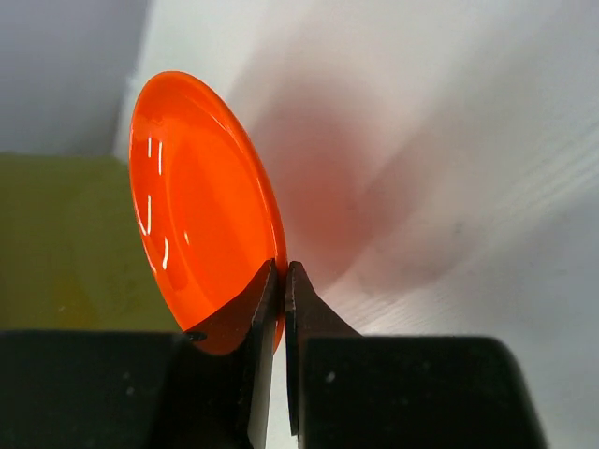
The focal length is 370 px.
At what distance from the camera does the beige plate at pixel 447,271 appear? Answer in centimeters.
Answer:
can't see any beige plate
Depth of the orange plate at pixel 197,201 from the viewer? Answer in centimeters.
Answer:
21.3
